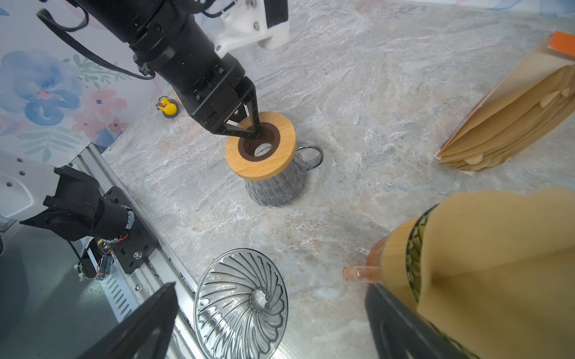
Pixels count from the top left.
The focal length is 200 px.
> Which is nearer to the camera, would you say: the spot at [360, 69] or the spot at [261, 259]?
spot at [261, 259]
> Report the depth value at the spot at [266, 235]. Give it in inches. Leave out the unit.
13.0
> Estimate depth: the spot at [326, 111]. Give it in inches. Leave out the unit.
15.8
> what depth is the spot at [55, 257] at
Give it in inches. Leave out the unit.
16.8
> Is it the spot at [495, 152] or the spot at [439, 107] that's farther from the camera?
spot at [439, 107]
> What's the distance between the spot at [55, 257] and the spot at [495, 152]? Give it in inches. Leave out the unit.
31.0
